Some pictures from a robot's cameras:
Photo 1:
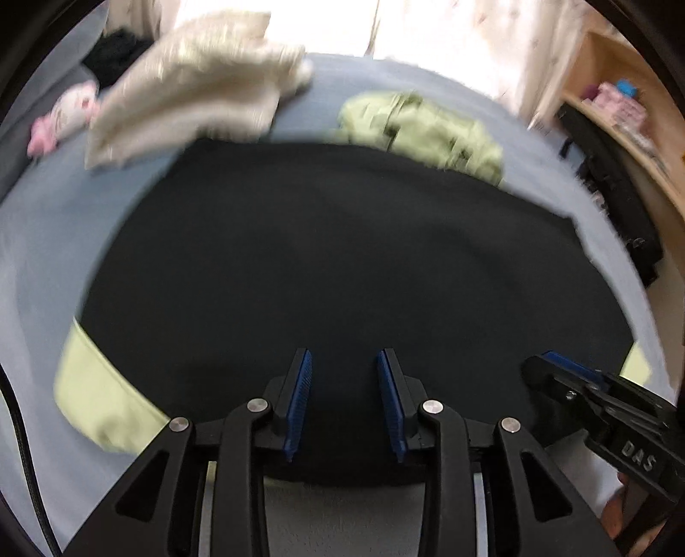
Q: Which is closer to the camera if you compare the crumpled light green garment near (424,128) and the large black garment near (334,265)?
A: large black garment
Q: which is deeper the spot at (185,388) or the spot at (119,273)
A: spot at (119,273)
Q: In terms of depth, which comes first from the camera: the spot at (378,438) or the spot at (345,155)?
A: spot at (378,438)
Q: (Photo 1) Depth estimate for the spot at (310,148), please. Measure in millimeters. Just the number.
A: 220
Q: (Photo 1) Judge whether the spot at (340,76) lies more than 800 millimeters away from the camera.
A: No
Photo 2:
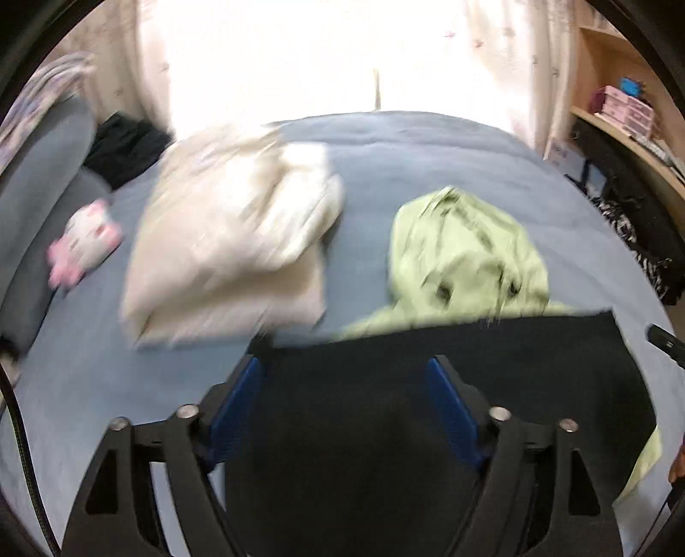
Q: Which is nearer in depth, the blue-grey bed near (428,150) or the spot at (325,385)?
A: spot at (325,385)
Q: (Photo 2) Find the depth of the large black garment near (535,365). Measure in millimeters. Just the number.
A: 225
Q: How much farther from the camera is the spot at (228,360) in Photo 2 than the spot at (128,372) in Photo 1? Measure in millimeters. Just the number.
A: 168
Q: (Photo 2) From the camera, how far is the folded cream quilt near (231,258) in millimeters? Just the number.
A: 208
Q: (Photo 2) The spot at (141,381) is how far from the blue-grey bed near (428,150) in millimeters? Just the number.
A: 765
